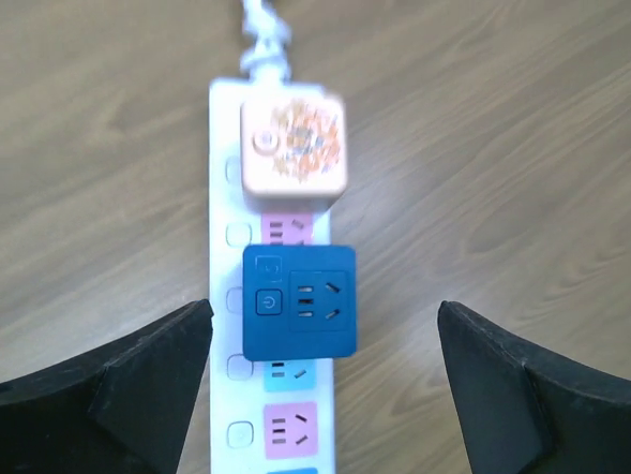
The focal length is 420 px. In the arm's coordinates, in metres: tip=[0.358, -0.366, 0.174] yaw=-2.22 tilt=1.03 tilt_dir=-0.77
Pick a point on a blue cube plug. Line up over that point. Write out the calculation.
Blue cube plug: at (299, 286)
Where the gripper would land: (305, 312)
Error right in the image ≈ -0.002 m
Error up in the image ≈ 0.013 m
Image right, in the arm's axes = (cos(yaw), sin(yaw)) = (cos(-2.22), sin(-2.22)) = (-0.605, -0.797)
Image up, in the arm's axes = (-sin(yaw), cos(yaw)) = (0.797, -0.605)
Move = error right * image right + error up * image up = -0.002 * (-0.605, -0.797) + 0.013 * (0.797, -0.605) = (0.012, -0.006) m
Target = tip + move = (0.358, -0.366) + (0.012, -0.006) = (0.370, -0.372) m
Length of the move = sqrt(0.012^2 + (-0.006)^2) = 0.013 m
Lined up before moving (within 0.02 m)? 0.013 < 0.02, so yes
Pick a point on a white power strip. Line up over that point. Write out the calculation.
White power strip: at (242, 465)
Where the gripper would land: (305, 312)
Error right in the image ≈ -0.031 m
Error up in the image ≈ -0.094 m
Image right, in the arm's axes = (cos(yaw), sin(yaw)) = (cos(-2.22), sin(-2.22)) = (-0.605, -0.797)
Image up, in the arm's axes = (-sin(yaw), cos(yaw)) = (0.797, -0.605)
Move = error right * image right + error up * image up = -0.031 * (-0.605, -0.797) + (-0.094) * (0.797, -0.605) = (-0.056, 0.082) m
Target = tip + move = (0.358, -0.366) + (-0.056, 0.082) = (0.302, -0.284) m
Length of the move = sqrt((-0.056)^2 + 0.082^2) = 0.099 m
Lined up before moving (within 0.02 m)? 0.099 >= 0.02, so no
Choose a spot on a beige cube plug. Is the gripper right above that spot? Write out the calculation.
Beige cube plug: at (294, 166)
Where the gripper would land: (305, 312)
Error right in the image ≈ -0.006 m
Error up in the image ≈ 0.076 m
Image right, in the arm's axes = (cos(yaw), sin(yaw)) = (cos(-2.22), sin(-2.22)) = (-0.605, -0.797)
Image up, in the arm's axes = (-sin(yaw), cos(yaw)) = (0.797, -0.605)
Move = error right * image right + error up * image up = -0.006 * (-0.605, -0.797) + 0.076 * (0.797, -0.605) = (0.064, -0.041) m
Target = tip + move = (0.358, -0.366) + (0.064, -0.041) = (0.422, -0.407) m
Length of the move = sqrt(0.064^2 + (-0.041)^2) = 0.076 m
Lined up (within 0.02 m)? 0.076 >= 0.02, so no
